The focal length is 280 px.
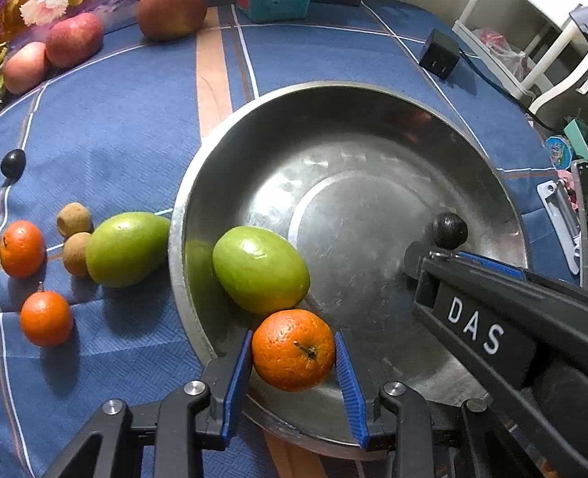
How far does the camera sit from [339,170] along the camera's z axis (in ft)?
0.617

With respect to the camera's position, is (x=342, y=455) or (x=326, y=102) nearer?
(x=342, y=455)

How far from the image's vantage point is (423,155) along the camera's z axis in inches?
7.76

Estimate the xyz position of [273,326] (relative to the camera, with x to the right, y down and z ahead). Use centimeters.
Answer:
(-0.8, 3.5, 10.7)

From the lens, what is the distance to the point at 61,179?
159mm

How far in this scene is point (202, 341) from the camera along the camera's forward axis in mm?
110

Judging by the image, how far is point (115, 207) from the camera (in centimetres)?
15.7

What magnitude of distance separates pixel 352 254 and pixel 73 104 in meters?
0.286

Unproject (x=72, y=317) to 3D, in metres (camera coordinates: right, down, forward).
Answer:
(-0.135, 0.045, 0.125)

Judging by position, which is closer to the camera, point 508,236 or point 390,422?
point 390,422

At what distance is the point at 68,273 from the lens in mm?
139

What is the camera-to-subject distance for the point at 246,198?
0.168 metres

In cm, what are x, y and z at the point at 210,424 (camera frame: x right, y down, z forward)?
(-2.3, 4.9, 6.0)

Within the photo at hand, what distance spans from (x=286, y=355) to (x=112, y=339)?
0.110m

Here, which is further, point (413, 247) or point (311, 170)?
point (311, 170)

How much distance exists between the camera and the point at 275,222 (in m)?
0.168

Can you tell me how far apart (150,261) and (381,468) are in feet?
0.596

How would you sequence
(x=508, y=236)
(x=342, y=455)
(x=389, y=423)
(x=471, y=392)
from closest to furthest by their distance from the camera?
1. (x=389, y=423)
2. (x=342, y=455)
3. (x=471, y=392)
4. (x=508, y=236)

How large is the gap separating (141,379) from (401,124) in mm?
247

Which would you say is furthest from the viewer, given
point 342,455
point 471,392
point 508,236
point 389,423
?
point 508,236

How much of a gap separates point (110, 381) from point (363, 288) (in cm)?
16.4

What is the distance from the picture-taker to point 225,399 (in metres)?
0.068

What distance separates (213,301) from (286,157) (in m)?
0.106
